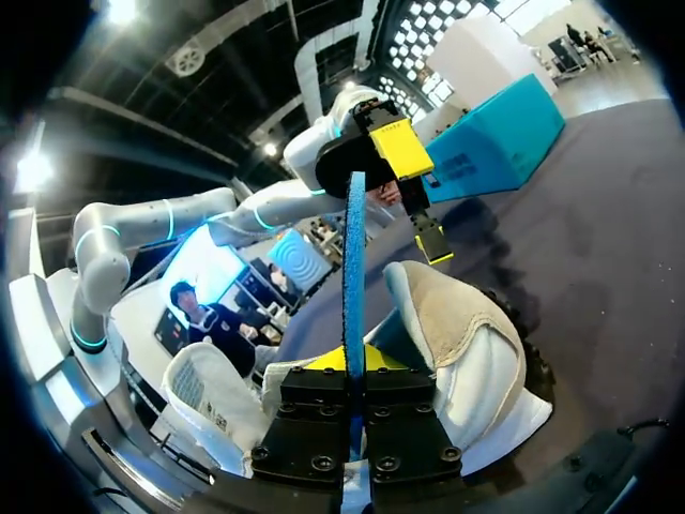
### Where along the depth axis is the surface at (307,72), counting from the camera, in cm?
around 395.6cm

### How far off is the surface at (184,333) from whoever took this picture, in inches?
around 79.8in

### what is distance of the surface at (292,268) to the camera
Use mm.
around 3275mm

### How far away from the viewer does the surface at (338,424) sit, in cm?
around 6.2cm

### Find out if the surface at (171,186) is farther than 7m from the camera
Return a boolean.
false

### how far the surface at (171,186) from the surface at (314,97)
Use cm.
around 441.8cm

